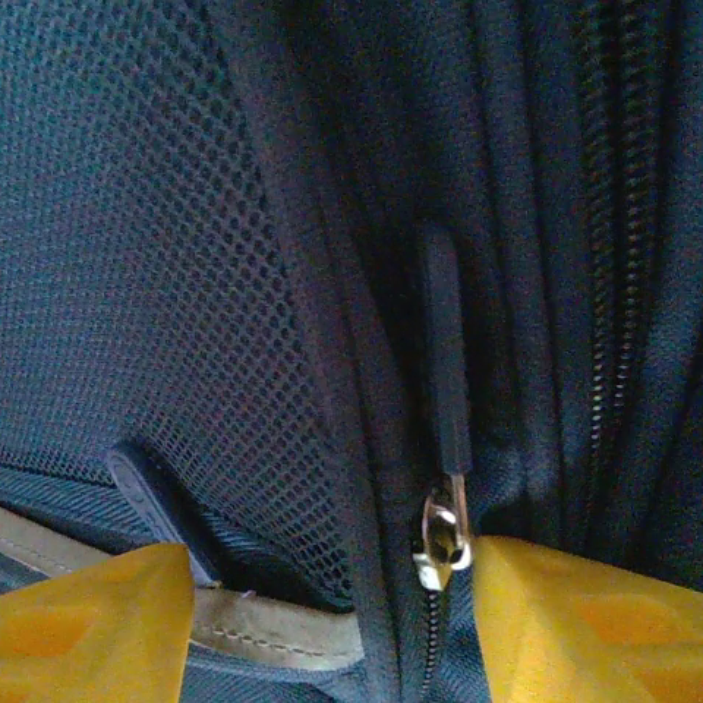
Does the metal zipper slider at (x=443, y=536) lie left or right of the jaws?
a: right b: left
a
